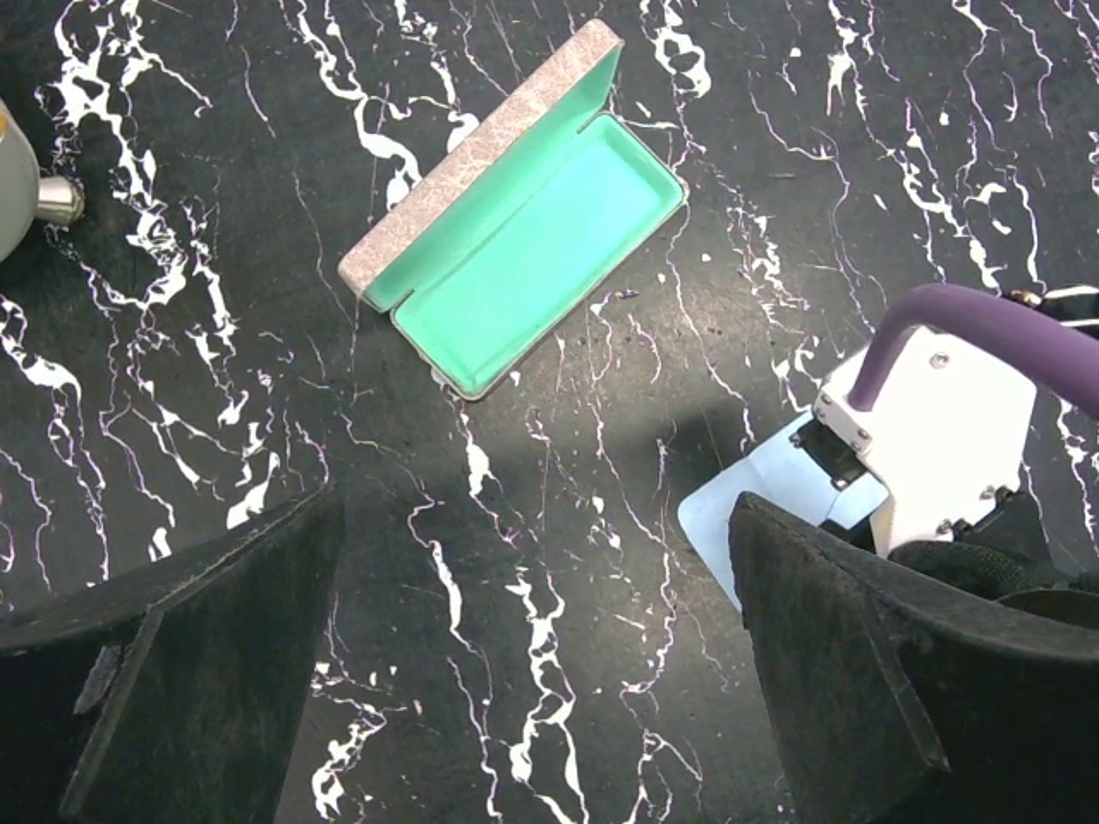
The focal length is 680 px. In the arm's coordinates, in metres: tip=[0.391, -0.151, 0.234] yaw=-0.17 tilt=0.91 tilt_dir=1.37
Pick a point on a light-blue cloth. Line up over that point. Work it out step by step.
Light-blue cloth: pixel (780, 472)
Where the gripper would land: (517, 465)
Gap right in the image ≈ 0.144 m
Gap up in the image ≈ -0.003 m
Image right, in the arm's axes = (cos(yaw), sin(yaw)) = (cos(-0.17), sin(-0.17)) = (0.986, -0.169)
Image up, in the arm's axes = (-sin(yaw), cos(yaw)) = (0.169, 0.986)
Move = gap right * image right + gap up * image up = 0.144 * (0.986, -0.169) + (-0.003) * (0.169, 0.986) = (0.141, -0.027) m
Goal = tip + move = (0.391, -0.151) + (0.141, -0.027) = (0.532, -0.178) m
Distance to move = sqrt(0.141^2 + (-0.027)^2) = 0.144 m
Lined up before moving (within 0.02 m)? 0.144 >= 0.02, so no
